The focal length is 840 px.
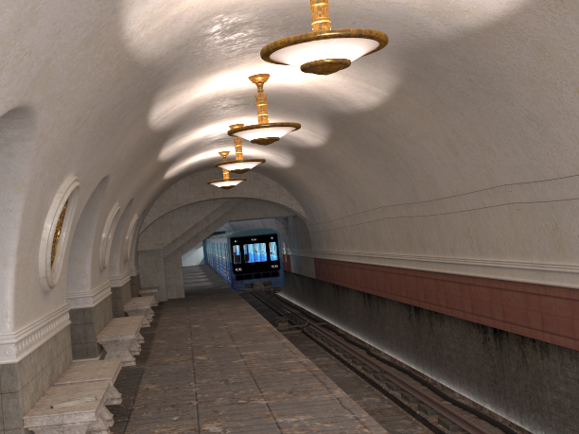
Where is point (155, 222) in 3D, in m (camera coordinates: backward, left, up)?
(-26.29, 4.23, -0.18)

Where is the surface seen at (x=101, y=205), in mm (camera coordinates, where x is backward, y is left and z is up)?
(-12464, 2826, 169)

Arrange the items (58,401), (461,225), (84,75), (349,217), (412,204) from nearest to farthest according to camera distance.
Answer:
(84,75)
(58,401)
(461,225)
(412,204)
(349,217)

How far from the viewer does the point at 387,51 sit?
947 centimetres

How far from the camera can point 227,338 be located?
51.0 feet

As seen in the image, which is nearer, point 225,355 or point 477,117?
point 477,117

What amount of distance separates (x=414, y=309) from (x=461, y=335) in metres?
2.57

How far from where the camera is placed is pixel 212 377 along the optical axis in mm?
11249

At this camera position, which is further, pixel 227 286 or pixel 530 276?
pixel 227 286

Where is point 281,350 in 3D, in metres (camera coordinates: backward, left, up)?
(-13.33, 0.13, -2.10)

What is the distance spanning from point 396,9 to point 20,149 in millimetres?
3844

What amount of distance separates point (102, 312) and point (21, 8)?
10.5 metres

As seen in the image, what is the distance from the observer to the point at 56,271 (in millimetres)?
8772

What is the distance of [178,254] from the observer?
91.5 feet

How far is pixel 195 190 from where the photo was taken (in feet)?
83.9

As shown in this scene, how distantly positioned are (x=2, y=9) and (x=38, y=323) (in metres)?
4.58

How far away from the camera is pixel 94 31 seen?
5.69 metres

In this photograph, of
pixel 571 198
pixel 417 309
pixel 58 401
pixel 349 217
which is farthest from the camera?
pixel 349 217

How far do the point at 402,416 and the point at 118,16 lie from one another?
909 cm

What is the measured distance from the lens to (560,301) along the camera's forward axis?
9.60 meters

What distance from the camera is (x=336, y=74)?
1111 cm

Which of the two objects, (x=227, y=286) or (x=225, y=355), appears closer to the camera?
(x=225, y=355)

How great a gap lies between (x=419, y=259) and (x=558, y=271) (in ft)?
17.7
